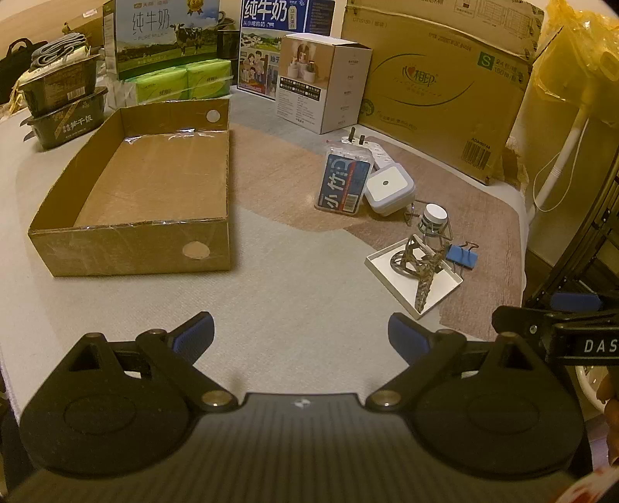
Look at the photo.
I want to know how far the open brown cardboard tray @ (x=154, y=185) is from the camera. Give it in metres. 0.352
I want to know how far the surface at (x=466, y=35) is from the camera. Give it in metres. 0.350
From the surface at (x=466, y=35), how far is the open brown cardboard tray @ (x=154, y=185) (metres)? 0.578
